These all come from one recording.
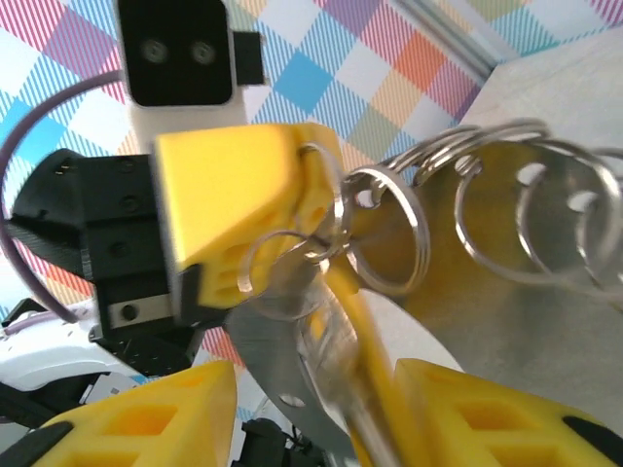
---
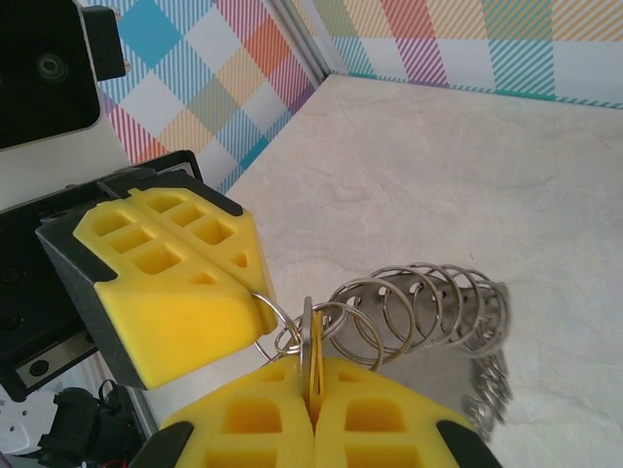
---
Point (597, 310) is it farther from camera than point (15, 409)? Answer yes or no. no
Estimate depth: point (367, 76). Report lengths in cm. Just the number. 80.4
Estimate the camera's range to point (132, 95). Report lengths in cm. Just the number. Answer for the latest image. 69.1
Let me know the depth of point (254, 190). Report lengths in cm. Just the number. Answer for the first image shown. 8.0
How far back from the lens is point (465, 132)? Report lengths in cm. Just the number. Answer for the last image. 57.0
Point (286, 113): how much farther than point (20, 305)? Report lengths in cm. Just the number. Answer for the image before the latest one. 34.2
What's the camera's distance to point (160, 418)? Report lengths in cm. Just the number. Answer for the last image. 57.4
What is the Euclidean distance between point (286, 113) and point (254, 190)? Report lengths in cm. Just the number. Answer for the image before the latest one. 69.5
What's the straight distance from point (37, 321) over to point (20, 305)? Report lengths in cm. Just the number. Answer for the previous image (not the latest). 6.3
